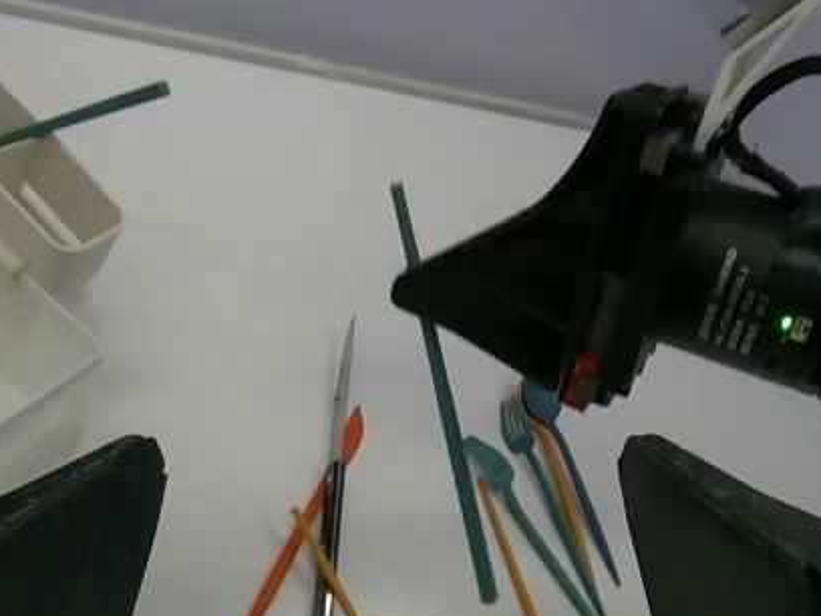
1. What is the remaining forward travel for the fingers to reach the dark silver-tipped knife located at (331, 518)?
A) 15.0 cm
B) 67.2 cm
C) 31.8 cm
A
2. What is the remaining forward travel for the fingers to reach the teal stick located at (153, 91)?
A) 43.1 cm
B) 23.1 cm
B
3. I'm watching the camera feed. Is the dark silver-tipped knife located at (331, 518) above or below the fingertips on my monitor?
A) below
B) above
A
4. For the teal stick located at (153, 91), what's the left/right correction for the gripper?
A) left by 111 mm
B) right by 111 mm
A
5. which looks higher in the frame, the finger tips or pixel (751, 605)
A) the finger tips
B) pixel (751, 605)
A
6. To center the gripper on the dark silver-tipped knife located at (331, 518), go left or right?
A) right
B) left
B
